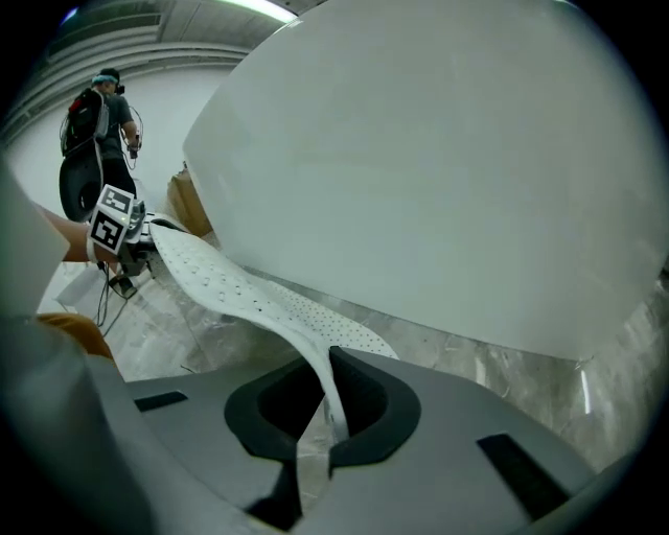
quick q: the spot at (444, 338) under 60 centimeters from the cam? Return JSON.
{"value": true}

From where this photo was taken, how far away is the spot at (422, 327) in cm? Return JSON.
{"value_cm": 30.0}

Distance from the spot at (444, 338) to the spot at (422, 327) in cm? Return JSON.
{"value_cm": 5.2}

Report the depth value at the spot at (479, 283). (Unit: cm) Return JSON.
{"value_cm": 19.8}

As seen in the photo, which lies farther from the camera: the spot at (434, 288) or the spot at (399, 343)? Return JSON.
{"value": "spot at (399, 343)"}

Estimate depth: the spot at (470, 347). (Unit: cm) Return JSON.
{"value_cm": 24.0}

What distance is the spot at (422, 325) from the camera at in cm? Return JSON.
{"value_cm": 30.4}

